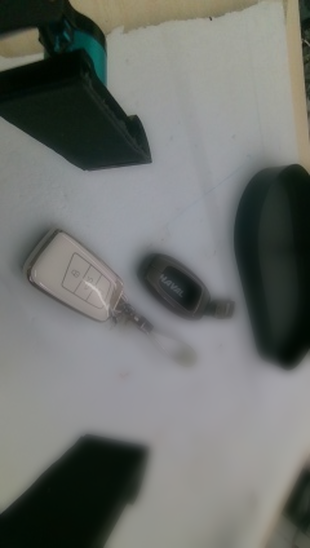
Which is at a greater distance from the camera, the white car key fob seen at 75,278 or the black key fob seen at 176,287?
black key fob
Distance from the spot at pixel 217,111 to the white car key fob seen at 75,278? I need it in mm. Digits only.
211
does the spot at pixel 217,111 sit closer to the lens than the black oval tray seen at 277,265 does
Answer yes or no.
yes
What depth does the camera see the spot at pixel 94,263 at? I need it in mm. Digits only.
188
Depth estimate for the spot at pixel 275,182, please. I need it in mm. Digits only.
347
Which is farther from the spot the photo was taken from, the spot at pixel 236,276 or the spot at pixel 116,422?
spot at pixel 236,276
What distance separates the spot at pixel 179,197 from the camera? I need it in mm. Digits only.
251
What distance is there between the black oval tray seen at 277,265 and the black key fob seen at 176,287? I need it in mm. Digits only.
208
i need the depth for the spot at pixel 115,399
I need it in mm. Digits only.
242
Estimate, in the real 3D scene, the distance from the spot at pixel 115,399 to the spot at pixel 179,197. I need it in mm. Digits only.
184
